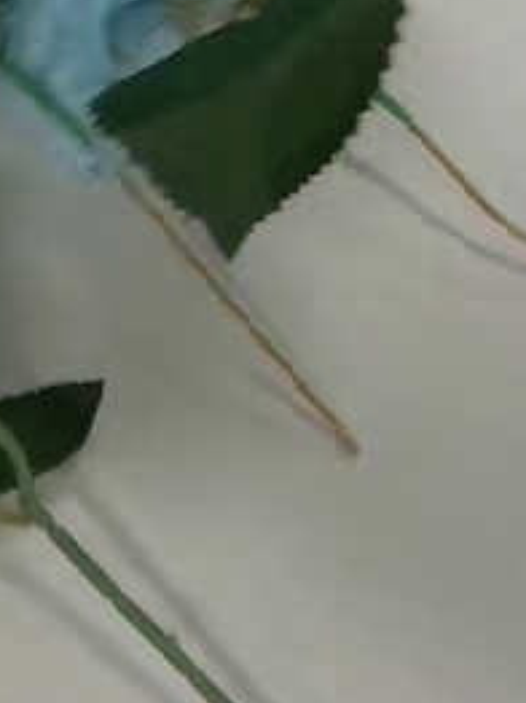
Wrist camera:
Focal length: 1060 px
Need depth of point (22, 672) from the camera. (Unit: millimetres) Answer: 331 millimetres
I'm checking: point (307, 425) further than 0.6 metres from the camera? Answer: No
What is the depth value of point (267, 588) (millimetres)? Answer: 353 millimetres
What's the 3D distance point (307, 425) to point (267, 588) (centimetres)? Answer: 5.7 centimetres
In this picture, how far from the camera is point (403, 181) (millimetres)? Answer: 381 millimetres
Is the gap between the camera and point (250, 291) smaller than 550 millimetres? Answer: Yes
